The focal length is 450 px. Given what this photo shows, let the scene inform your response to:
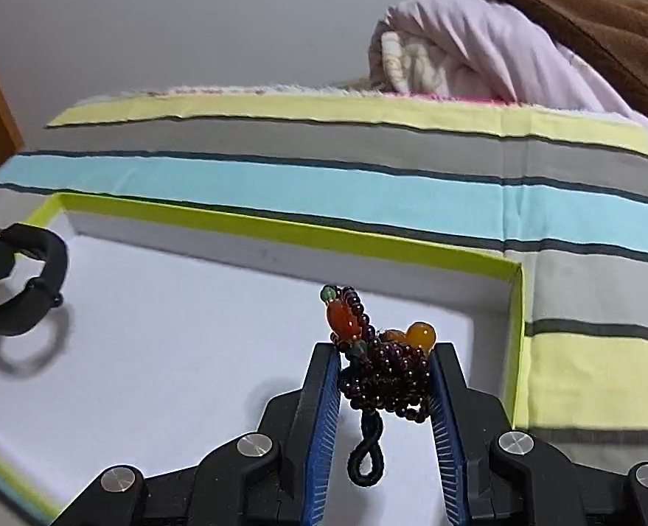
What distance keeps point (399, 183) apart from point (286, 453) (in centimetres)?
21.2

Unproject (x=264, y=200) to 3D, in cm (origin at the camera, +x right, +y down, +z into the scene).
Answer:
(-3.7, -3.8, 27.4)

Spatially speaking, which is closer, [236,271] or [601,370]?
[601,370]

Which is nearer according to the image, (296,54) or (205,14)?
(205,14)

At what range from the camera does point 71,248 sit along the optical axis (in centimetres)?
26.9

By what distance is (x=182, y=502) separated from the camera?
0.069m

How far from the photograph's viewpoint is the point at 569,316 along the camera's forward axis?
18.0 centimetres

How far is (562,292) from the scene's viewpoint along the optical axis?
0.190m

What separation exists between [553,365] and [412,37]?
52.6 cm

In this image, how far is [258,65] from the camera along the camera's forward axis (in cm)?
119.4

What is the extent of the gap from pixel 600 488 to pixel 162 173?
1.045ft

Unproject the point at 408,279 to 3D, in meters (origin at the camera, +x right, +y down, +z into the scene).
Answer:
(0.037, 0.007, 0.197)

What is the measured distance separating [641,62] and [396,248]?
435 millimetres

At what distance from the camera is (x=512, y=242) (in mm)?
220

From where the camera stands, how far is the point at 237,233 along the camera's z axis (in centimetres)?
22.1

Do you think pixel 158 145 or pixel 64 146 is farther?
pixel 64 146

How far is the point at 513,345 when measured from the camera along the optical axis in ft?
0.518
